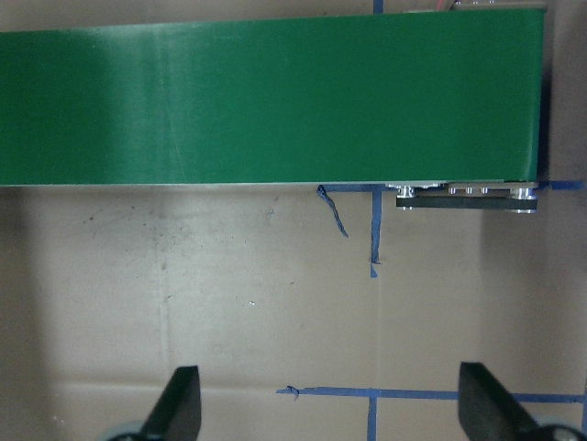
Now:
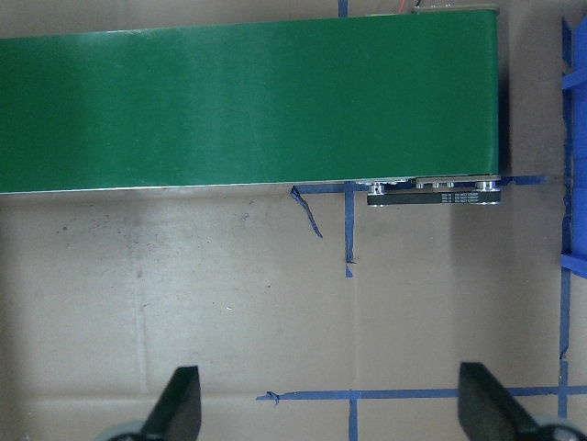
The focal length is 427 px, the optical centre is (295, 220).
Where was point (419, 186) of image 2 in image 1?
[451, 191]
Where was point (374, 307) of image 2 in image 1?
[398, 308]
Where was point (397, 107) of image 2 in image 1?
[432, 109]
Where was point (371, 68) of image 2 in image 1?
[407, 66]
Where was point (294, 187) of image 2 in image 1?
[321, 185]
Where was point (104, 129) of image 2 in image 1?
[131, 123]
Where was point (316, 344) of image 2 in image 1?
[338, 343]
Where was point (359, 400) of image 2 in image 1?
[378, 398]
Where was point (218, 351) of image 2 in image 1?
[240, 344]
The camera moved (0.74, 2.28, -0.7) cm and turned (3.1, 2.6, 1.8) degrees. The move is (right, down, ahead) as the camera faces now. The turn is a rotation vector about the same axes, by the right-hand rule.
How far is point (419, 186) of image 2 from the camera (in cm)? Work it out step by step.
In image 1: (451, 191)
Lens distortion: small
Corrected for the turn = (451, 191) rotated by (-3.1, -2.6, -1.8) degrees = (428, 210)
Parallax in y = 210 - 186 = 24 px
Pixels from centre = 210 - 220 = -10 px
Depth = (focal length · move down - pixels from centre · move ahead) / parallax = (427 · 2.28 - (-10) · (-0.7)) / 24 = (973.56 - 7) / 24 = 966.56 / 24 = 40.3 cm
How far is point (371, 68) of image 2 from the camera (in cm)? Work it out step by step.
In image 1: (407, 66)
Lens distortion: small
Corrected for the turn = (407, 66) rotated by (-3.1, -2.6, -1.8) degrees = (380, 90)
Parallax in y = 90 - 68 = 22 px
Pixels from centre = 90 - 220 = -130 px
Depth = (focal length · move down - pixels from centre · move ahead) / parallax = (427 · 2.28 - (-130) · (-0.7)) / 22 = (973.56 - 91) / 22 = 882.56 / 22 = 40.1 cm
